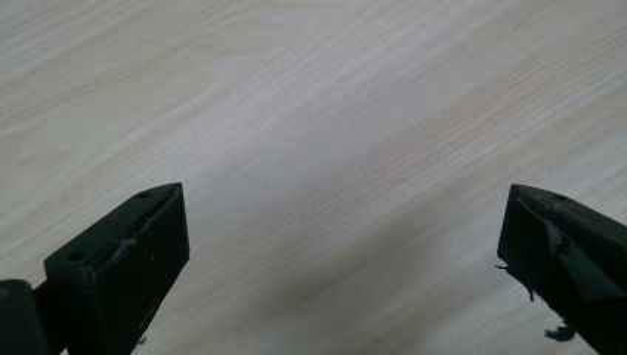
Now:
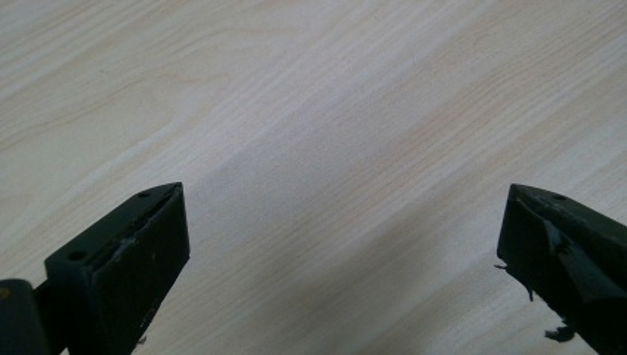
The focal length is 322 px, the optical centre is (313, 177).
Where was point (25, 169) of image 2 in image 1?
[66, 128]
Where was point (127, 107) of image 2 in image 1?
[165, 74]
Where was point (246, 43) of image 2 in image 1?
[283, 17]
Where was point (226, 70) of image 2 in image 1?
[263, 43]
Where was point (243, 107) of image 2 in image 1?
[277, 79]
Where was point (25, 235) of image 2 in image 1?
[64, 191]
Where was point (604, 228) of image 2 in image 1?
on the gripper
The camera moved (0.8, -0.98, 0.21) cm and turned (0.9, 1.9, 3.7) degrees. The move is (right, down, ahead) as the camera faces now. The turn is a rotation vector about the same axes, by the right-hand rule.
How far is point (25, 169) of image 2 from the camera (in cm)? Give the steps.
Same point in image 1: (66, 128)
Lens distortion: small
Without the rotation = (66, 128) rotated by (-0.9, -1.9, -3.7) degrees = (47, 149)
Parallax in x = 47 − 25 = 22 px
Pixels from centre = 47 − 313 = -266 px
Depth = (focal length × move right − pixels from centre × move ahead) ÷ parallax = (322 × 0.8 − (-266) × 0.21) ÷ 22 = (257.6 − (-55.86)) ÷ 22 = 313.46 ÷ 22 = 14.2 cm
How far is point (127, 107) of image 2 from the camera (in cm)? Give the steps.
Same point in image 1: (165, 74)
Lens distortion: small
Without the rotation = (165, 74) rotated by (-0.9, -1.9, -3.7) degrees = (146, 88)
Parallax in x = 146 − 127 = 19 px
Pixels from centre = 146 − 313 = -167 px
Depth = (focal length × move right − pixels from centre × move ahead) ÷ parallax = (322 × 0.8 − (-167) × 0.21) ÷ 19 = (257.6 − (-35.07)) ÷ 19 = 292.67 ÷ 19 = 15.4 cm
